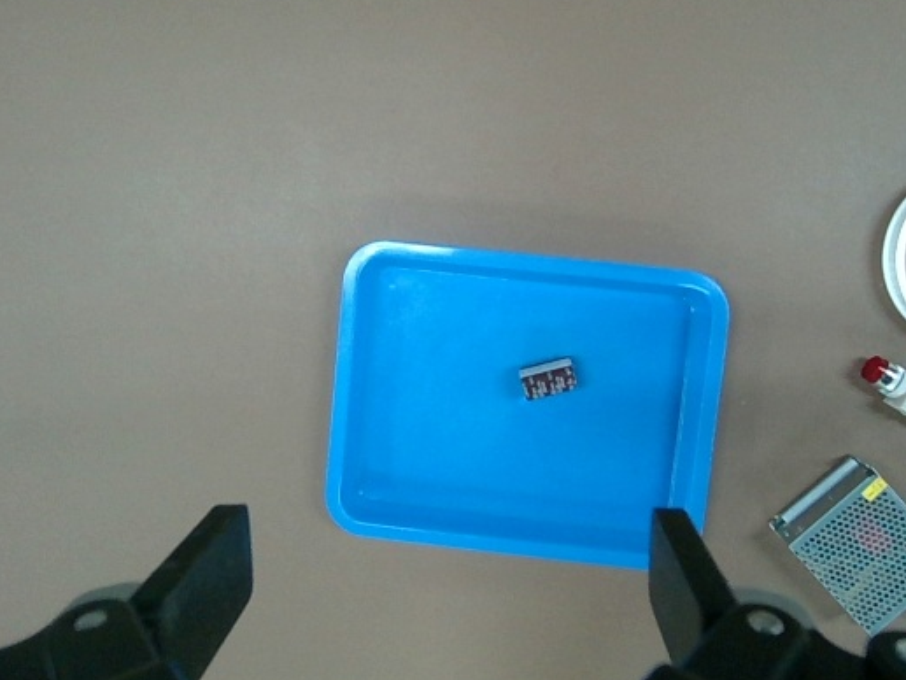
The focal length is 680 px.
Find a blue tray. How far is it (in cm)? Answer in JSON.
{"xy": [442, 458], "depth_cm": 62.3}
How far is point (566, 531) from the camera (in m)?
0.61
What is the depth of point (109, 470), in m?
0.63
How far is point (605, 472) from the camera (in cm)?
61.8
